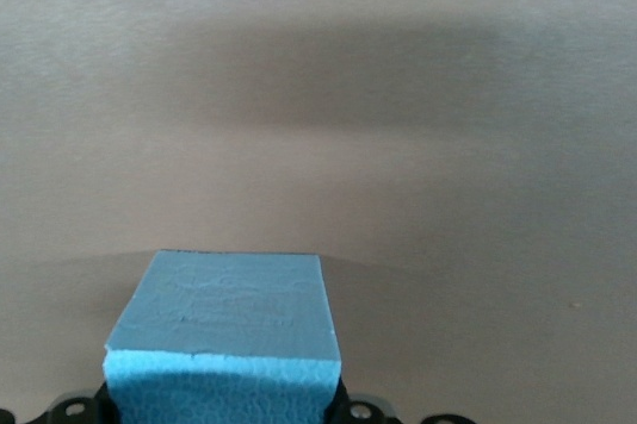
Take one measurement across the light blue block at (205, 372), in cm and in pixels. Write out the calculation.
Real span ≈ 5.8 cm
Edges: (105, 372), (339, 372)
Span in the image = 339 - 105 = 234 px
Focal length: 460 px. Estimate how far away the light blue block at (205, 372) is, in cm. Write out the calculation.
Distance from the camera = focal length × real span / span in the image = 460 × 5.8 / 234 = 11.4 cm
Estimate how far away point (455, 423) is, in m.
0.107
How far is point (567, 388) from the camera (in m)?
0.183
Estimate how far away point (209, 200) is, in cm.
16.0
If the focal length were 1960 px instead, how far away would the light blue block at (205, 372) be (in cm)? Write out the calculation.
Distance from the camera = focal length × real span / span in the image = 1960 × 5.8 / 234 = 48.6 cm
